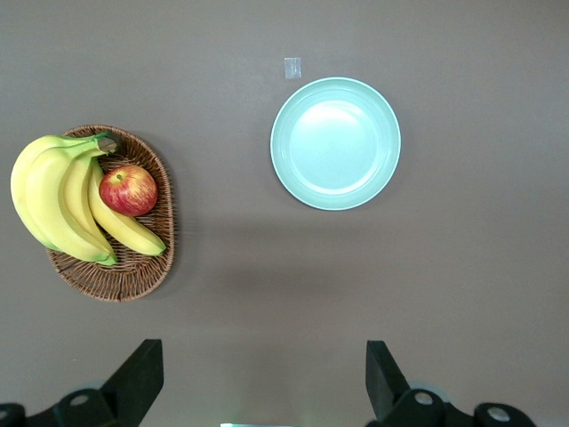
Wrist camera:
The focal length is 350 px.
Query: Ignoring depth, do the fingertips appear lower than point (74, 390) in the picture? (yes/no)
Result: No.
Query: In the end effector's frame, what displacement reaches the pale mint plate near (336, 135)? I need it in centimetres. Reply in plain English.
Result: Go 8.6 cm right, 15.6 cm up and 38.7 cm forward.
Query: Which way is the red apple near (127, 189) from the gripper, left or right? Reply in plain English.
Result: Left!
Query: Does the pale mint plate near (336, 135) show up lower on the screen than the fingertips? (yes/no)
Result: No.
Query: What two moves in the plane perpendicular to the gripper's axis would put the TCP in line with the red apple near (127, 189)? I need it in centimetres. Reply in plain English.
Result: The alignment correction needed for the red apple near (127, 189) in the gripper frame is 21.7 cm left and 7.4 cm up.
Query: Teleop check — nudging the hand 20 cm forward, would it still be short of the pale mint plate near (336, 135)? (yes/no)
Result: Yes
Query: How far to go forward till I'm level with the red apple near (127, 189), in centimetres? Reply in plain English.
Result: The red apple near (127, 189) is 32.9 cm ahead.
